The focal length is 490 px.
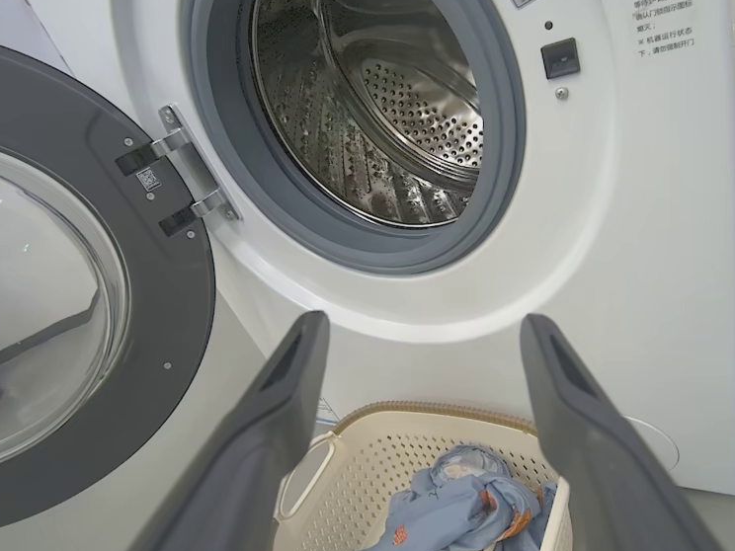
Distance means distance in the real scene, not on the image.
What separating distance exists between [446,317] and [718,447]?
0.869 feet

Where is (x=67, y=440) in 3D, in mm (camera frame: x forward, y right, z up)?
(512, -296, -164)

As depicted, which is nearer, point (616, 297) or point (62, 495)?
point (616, 297)

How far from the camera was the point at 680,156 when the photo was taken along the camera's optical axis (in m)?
0.273

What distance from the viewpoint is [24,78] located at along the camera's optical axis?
41.9cm

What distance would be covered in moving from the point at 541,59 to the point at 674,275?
174mm

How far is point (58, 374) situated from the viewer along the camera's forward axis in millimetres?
499

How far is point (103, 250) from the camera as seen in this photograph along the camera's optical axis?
46.9 centimetres

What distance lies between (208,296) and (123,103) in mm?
217

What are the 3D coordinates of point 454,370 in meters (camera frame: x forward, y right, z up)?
(0.515, 0.093, -0.101)

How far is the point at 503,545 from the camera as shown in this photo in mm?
439

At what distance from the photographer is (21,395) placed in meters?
0.493

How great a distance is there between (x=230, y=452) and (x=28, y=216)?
0.468 metres

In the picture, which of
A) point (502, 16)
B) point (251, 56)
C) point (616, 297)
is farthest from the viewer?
point (251, 56)

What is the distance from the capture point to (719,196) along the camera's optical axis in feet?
0.901

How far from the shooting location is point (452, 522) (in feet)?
1.429

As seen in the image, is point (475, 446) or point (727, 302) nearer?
point (727, 302)

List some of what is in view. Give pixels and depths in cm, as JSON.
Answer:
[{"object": "washing machine", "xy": [648, 287], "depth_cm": 34.0}, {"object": "clothes", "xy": [441, 525], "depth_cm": 44.1}, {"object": "basket", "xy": [371, 475], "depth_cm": 59.2}]
